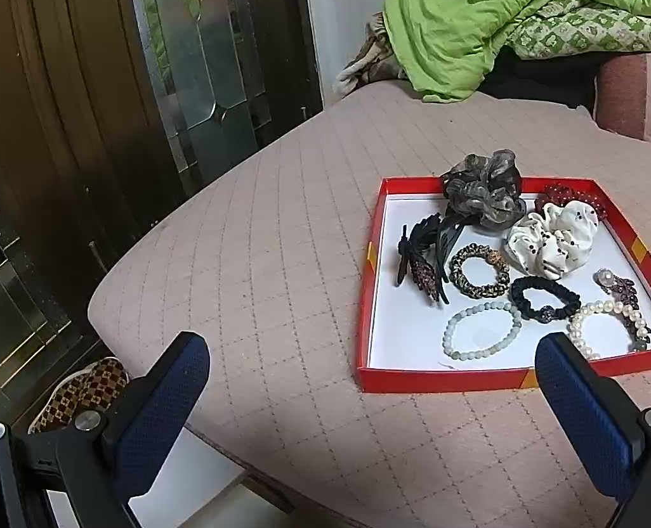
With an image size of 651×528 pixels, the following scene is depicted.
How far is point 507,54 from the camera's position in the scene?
0.669 m

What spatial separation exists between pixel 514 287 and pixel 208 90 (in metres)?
0.895

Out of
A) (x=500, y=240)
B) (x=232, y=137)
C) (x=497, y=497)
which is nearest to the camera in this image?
(x=497, y=497)

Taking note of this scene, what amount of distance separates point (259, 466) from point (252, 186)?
1.317ft

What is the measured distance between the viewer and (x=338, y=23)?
112.1 centimetres

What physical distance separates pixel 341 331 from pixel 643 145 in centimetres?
65.2

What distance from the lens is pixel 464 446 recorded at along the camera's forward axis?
0.735 ft

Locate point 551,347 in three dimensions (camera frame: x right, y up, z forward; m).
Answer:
(0.060, -0.024, 0.090)

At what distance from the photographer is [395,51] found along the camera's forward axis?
731 mm

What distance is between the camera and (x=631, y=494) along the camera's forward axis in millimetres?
42

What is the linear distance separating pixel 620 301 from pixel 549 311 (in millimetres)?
73

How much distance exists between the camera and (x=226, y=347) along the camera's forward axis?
1.088 feet

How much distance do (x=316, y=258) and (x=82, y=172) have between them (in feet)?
2.016

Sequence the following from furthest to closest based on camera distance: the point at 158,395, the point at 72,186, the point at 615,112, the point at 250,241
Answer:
the point at 72,186, the point at 615,112, the point at 250,241, the point at 158,395

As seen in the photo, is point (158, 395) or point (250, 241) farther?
point (250, 241)

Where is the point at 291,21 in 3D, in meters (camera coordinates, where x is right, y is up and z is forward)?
(-0.125, 0.741, 1.033)

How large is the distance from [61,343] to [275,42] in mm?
998

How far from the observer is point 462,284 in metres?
0.314

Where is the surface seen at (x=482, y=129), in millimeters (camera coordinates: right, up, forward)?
(266, 228, 597)

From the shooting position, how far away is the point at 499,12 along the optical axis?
1.972ft

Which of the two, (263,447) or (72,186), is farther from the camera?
(72,186)

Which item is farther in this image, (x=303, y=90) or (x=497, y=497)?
(x=303, y=90)

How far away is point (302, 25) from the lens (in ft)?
3.471
